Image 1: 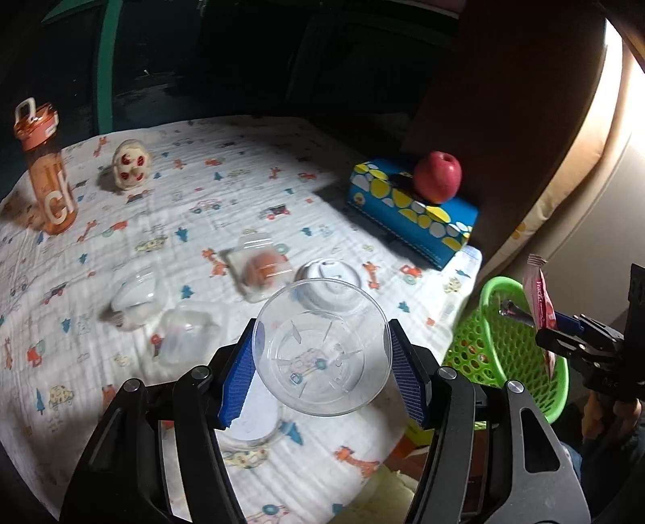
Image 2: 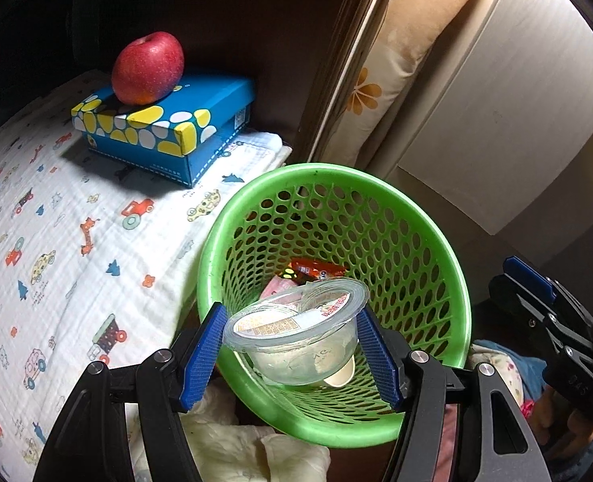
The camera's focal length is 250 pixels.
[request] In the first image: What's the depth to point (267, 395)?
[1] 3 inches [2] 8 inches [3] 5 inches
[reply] [2] 8 inches
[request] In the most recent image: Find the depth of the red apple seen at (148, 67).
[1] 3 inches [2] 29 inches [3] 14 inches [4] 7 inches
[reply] [4] 7 inches
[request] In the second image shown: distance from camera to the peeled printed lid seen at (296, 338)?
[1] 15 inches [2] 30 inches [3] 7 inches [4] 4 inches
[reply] [4] 4 inches
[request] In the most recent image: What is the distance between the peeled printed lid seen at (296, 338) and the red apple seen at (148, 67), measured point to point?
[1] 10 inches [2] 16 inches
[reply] [1] 10 inches
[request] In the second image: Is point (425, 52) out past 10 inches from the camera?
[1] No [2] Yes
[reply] [2] Yes
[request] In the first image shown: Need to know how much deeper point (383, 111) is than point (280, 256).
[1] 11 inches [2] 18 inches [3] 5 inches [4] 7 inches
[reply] [1] 11 inches
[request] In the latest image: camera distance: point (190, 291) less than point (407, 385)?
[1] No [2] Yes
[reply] [1] No
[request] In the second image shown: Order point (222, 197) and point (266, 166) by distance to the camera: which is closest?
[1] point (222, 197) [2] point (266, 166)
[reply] [1] point (222, 197)
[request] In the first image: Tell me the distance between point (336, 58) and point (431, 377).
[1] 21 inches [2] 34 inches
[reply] [2] 34 inches
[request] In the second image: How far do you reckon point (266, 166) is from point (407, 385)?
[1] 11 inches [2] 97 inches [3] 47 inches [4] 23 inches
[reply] [1] 11 inches
